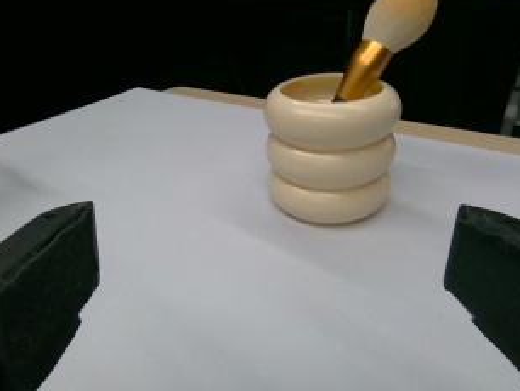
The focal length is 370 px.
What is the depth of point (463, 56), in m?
1.262
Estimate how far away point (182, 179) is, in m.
0.388
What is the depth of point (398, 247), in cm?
26.4
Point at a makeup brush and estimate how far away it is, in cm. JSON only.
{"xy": [400, 14], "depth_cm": 25.8}
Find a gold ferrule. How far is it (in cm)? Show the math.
Pixel: (367, 62)
Edge pixels: (347, 66), (374, 82)
Apparent size = sqrt((374 - 347)**2 + (82 - 66)**2) = 31 px
Physical size ~ 2.3 cm
Distance from the camera = focal length * physical size / apparent size = 370 * 2.3 / 31 = 27.5 cm
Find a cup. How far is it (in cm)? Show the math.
Pixel: (330, 140)
Edge pixels: (267, 148), (395, 148)
Apparent size = 395 - 267 = 128 px
Physical size ~ 9.5 cm
Distance from the camera = focal length * physical size / apparent size = 370 * 9.5 / 128 = 27.5 cm
